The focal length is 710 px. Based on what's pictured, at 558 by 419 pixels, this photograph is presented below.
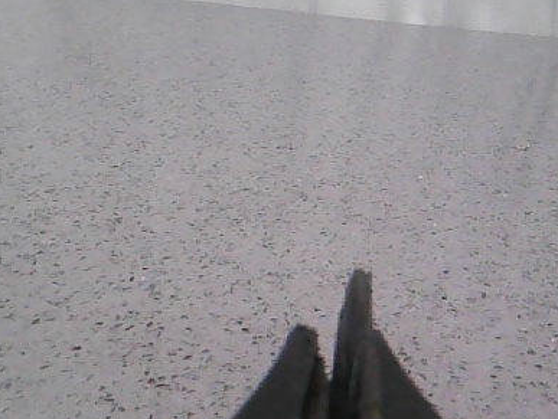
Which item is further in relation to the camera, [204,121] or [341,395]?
[204,121]

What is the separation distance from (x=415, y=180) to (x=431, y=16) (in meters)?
0.416

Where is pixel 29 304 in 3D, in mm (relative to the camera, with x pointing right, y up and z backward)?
(-86, -33, -255)

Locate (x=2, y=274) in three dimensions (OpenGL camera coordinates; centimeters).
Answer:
(-10.1, -2.4, -27.2)

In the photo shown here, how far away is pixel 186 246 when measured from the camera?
0.295m

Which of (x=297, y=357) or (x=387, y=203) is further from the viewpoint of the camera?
(x=387, y=203)

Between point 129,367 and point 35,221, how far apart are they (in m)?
0.109

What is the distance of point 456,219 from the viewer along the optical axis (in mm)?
329

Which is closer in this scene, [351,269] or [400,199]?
[351,269]

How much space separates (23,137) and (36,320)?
17.0 cm

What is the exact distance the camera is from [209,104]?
457mm

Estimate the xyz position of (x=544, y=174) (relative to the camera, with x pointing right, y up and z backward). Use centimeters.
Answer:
(14.7, 1.9, -38.2)

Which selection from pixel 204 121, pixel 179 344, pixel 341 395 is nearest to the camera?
pixel 341 395

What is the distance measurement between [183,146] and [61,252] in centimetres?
12.2

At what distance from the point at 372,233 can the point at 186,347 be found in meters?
0.110

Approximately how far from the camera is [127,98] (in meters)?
0.459

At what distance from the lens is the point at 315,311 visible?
0.843 ft

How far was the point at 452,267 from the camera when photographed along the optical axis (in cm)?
29.0

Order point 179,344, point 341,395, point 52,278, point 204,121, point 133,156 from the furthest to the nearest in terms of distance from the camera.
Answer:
point 204,121, point 133,156, point 52,278, point 179,344, point 341,395

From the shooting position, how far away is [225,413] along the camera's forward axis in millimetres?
209

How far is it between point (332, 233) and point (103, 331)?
0.363ft

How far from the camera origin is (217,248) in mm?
295

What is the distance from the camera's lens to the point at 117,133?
40.5 cm
